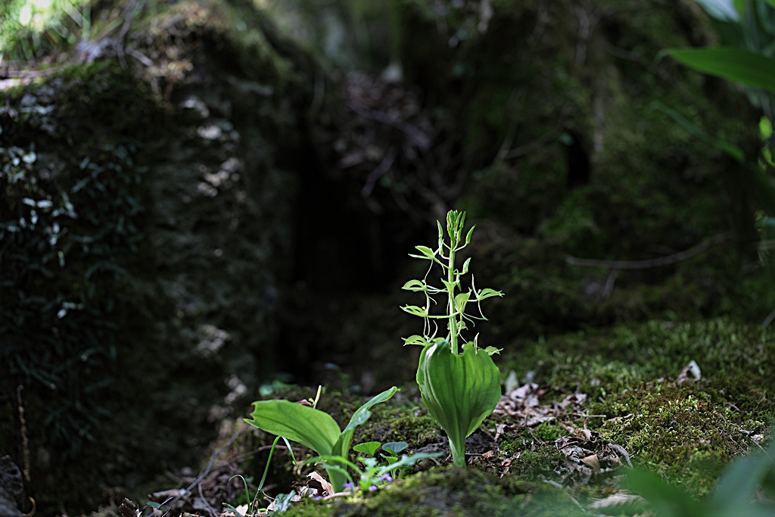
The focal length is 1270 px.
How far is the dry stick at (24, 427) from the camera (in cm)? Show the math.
Opposite edges: (20, 385), (27, 482)
Actual size ≈ 6.5 cm
Size in the image = √((27 − 20)² + (482 − 385)²) = 97 px
Depth = focal length × actual size ÷ size in the image = 1270 × 6.5 ÷ 97 = 85.1 cm
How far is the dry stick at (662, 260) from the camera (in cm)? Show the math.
Opposite edges: (566, 262), (730, 237)
Actual size ≈ 13.9 cm
Size in the image = √((730 − 566)² + (262 − 237)²) = 166 px
Depth = focal length × actual size ÷ size in the image = 1270 × 13.9 ÷ 166 = 106.3 cm
